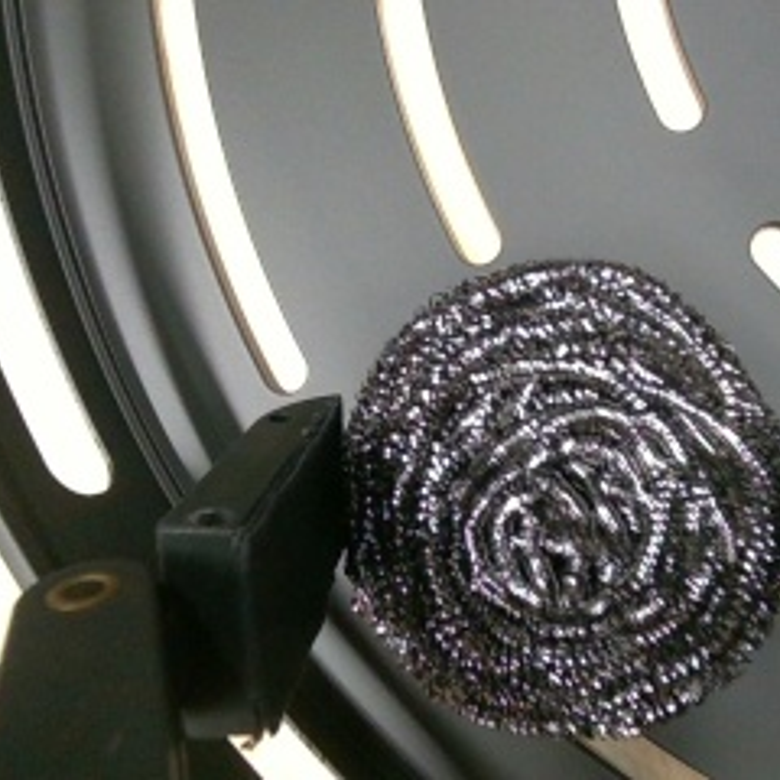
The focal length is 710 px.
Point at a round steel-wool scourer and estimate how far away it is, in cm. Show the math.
Location: (576, 502)
Edges: (575, 264), (575, 732)
Size in the image = 732 - 264 = 468 px
Actual size ≈ 5.0 cm
Depth = focal length * actual size / size in the image = 710 * 5.0 / 468 = 7.6 cm
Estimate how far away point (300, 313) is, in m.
0.12
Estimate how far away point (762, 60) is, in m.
0.12
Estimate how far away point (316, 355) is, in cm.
12.5
